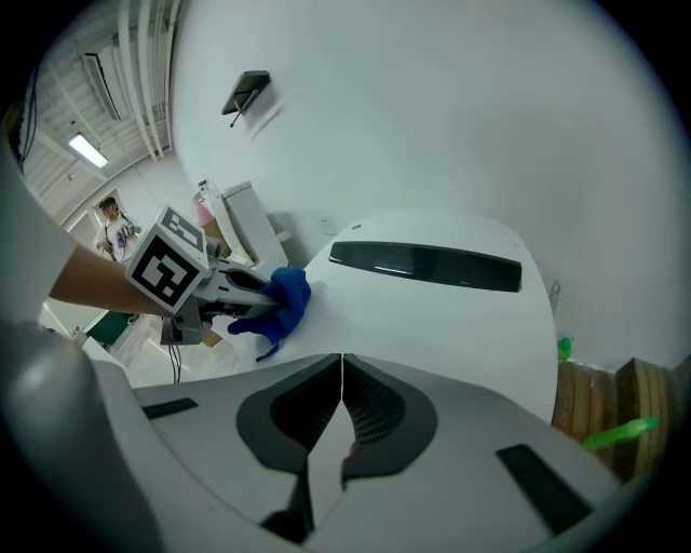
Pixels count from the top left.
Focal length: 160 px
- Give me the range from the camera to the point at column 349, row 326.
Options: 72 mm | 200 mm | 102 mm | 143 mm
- 200 mm
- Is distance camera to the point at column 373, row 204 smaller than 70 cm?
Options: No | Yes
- Yes
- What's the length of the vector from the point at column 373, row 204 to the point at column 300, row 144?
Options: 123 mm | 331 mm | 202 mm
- 331 mm
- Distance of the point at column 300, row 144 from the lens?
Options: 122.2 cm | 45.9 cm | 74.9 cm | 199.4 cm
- 45.9 cm
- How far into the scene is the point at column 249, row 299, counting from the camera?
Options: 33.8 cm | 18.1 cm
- 18.1 cm
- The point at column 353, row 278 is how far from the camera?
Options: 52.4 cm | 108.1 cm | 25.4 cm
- 25.4 cm
